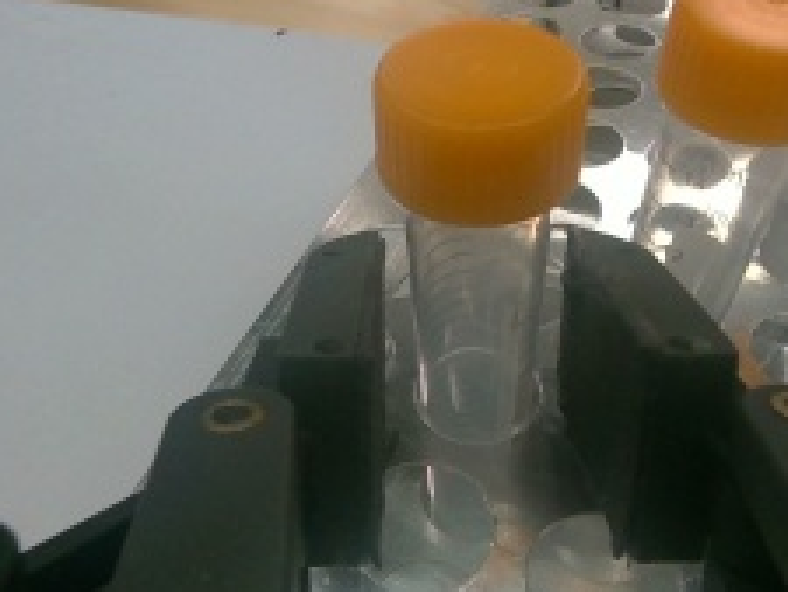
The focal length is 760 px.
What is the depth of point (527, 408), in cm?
9.4
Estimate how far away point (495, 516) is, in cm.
10.1
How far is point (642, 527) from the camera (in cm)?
7.8
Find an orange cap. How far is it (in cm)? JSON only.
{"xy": [478, 82], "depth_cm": 7.1}
